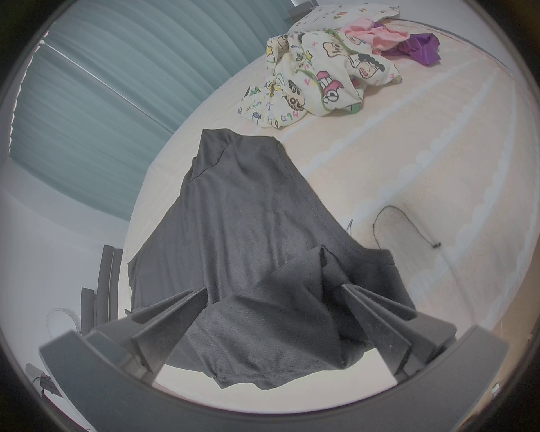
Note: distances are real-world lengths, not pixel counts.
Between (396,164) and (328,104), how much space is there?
11.2 centimetres

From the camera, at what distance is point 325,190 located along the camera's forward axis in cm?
14.1

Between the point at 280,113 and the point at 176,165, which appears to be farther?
the point at 176,165

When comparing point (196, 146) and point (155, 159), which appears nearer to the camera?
point (196, 146)

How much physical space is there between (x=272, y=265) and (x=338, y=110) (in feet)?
0.734

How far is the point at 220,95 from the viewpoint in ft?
2.033

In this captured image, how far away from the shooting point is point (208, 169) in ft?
0.859

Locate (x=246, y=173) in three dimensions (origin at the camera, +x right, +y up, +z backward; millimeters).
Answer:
(-33, 60, -200)

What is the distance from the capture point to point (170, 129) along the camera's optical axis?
1.128 metres

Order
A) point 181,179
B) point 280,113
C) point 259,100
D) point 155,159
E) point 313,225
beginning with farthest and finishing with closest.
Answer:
point 155,159 → point 181,179 → point 259,100 → point 280,113 → point 313,225

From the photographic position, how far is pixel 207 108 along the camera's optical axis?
0.599 m

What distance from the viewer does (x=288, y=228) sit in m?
0.141

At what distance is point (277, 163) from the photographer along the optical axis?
0.571ft

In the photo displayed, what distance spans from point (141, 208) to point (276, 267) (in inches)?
31.49

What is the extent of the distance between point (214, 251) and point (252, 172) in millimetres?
117

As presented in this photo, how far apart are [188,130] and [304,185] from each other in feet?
2.531

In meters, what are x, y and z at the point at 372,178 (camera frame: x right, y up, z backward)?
(0.099, 0.036, -0.120)

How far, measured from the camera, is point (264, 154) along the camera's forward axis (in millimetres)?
187

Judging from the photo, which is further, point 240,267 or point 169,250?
point 169,250

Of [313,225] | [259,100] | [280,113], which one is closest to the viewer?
[313,225]

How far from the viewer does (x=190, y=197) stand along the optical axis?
26.4 cm

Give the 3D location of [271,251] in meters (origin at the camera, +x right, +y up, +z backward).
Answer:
(0.002, -0.035, -0.140)

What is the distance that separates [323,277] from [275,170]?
0.422ft
